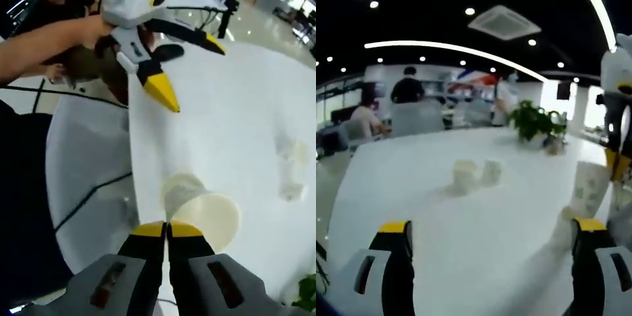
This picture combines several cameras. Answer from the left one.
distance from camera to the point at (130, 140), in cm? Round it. ~33 cm
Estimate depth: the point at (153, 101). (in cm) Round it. ~33 cm
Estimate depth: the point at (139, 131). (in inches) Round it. ~13 in
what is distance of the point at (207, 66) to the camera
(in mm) ~328 mm
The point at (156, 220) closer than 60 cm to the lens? Yep
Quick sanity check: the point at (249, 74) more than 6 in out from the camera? Yep
